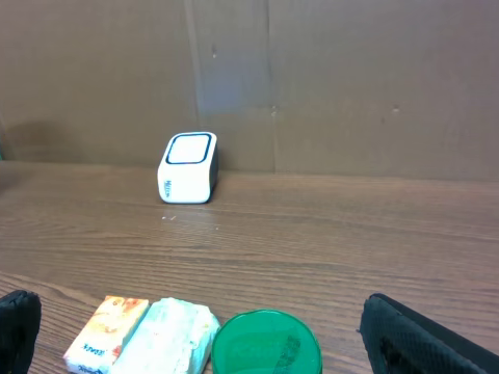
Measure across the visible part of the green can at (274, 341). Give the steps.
Physical size ≈ 6.2 cm
Opposite edges: (214, 341), (317, 341)
Size in pixels = 317 − 214 = 103 px
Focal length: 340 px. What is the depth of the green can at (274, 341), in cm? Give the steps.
Depth = focal length × physical size ÷ size in pixels = 340 × 6.2 ÷ 103 = 20.5 cm
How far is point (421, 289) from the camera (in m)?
0.335
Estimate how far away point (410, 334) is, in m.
0.073
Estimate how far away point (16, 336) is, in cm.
8.4
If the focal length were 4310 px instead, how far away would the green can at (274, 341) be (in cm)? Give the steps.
Depth = focal length × physical size ÷ size in pixels = 4310 × 6.2 ÷ 103 = 259.4 cm
